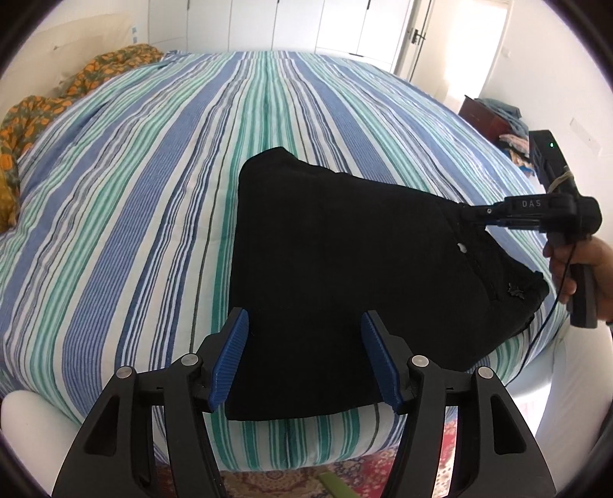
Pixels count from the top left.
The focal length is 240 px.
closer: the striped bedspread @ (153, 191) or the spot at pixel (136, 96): striped bedspread @ (153, 191)
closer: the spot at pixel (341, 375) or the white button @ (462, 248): spot at pixel (341, 375)
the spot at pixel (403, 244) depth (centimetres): 18.5
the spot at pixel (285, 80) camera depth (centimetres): 57.2
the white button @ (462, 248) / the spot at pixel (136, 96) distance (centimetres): 82.6
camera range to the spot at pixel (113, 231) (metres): 0.194
